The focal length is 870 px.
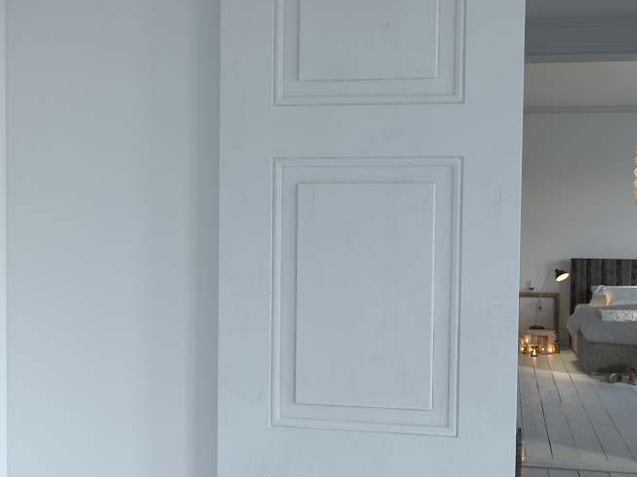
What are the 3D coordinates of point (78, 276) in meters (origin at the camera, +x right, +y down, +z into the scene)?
(-0.58, 0.09, 2.11)

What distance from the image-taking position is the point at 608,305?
8953 mm

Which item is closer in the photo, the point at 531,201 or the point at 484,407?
the point at 484,407

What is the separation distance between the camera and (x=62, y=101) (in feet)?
6.96

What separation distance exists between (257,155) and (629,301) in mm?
8072

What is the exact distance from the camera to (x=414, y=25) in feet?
6.12

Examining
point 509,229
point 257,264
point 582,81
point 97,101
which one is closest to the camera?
point 509,229

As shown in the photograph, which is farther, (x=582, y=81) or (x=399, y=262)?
(x=582, y=81)

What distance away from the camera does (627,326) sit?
26.1 feet

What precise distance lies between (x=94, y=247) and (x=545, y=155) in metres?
8.78

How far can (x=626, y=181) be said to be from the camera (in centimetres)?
1002

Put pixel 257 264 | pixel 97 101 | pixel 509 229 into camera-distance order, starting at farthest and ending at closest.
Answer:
1. pixel 97 101
2. pixel 257 264
3. pixel 509 229

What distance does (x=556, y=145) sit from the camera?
33.4ft

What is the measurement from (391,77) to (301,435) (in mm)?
814

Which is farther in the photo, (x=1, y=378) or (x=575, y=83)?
(x=575, y=83)

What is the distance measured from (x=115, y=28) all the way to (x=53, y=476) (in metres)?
1.10

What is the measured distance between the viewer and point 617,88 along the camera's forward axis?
28.9 ft

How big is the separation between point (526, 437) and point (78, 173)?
4.21m

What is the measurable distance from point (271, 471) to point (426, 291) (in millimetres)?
540

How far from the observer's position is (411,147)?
1869 millimetres

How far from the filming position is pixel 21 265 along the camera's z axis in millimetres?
2147

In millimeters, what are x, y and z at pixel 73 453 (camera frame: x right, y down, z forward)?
(-599, 527, 2123)

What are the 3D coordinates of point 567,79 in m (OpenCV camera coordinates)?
(2.40, -1.53, 8.35)
